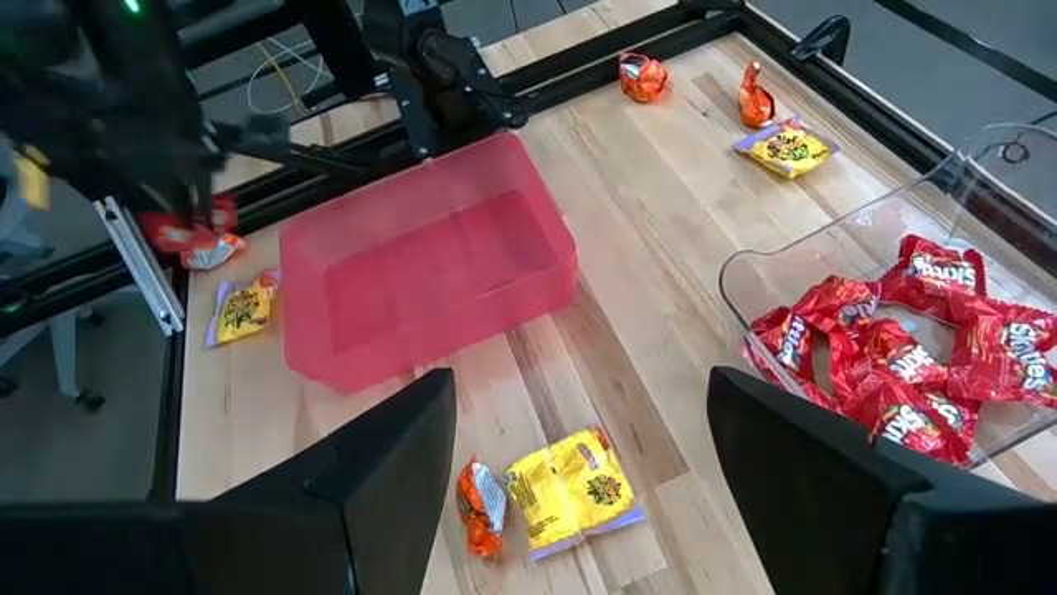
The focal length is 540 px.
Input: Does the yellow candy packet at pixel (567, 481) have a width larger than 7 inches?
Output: nope
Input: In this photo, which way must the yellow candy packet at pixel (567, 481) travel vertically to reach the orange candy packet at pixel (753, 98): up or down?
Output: up
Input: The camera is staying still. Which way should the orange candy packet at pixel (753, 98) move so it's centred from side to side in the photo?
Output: left
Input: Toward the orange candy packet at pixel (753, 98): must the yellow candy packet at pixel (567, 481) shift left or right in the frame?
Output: right
